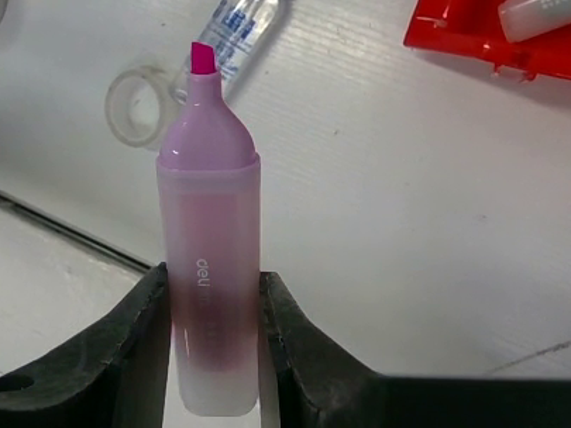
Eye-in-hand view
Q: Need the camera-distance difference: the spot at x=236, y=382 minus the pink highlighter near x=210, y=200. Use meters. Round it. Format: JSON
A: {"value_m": 0.03}
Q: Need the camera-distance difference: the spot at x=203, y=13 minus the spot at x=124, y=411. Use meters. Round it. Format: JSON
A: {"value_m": 0.28}
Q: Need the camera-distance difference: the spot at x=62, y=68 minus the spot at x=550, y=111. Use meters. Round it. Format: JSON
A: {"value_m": 0.09}
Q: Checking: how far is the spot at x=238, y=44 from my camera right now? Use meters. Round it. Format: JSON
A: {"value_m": 0.34}
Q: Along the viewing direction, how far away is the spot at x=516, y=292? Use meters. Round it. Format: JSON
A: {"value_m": 0.34}
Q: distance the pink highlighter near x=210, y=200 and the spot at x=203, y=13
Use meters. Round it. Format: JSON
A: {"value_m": 0.27}
